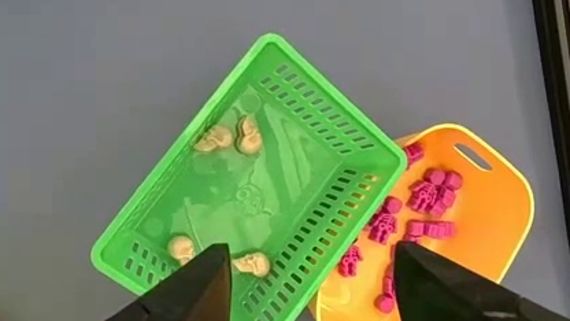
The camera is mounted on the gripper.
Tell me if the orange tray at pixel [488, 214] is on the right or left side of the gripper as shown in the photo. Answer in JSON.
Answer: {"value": "right"}
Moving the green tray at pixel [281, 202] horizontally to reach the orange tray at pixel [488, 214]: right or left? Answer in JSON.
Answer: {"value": "right"}
